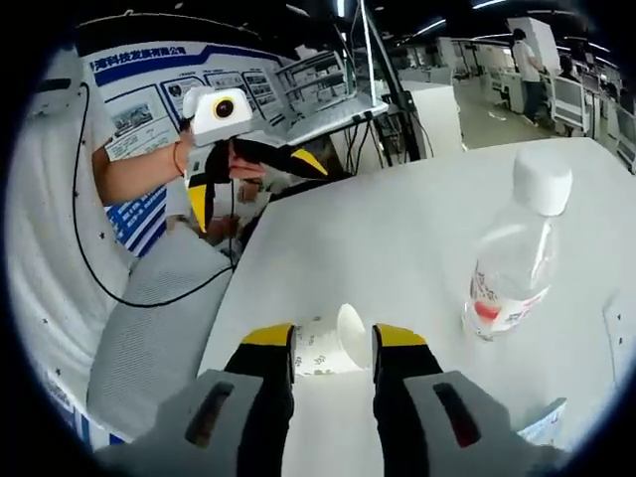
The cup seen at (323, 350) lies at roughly 15 cm from the camera.
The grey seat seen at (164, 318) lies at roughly 25 cm from the camera.
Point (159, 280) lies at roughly 27 cm from the camera.
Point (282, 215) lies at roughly 48 cm from the camera.
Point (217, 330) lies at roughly 28 cm from the camera.
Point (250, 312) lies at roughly 29 cm from the camera.
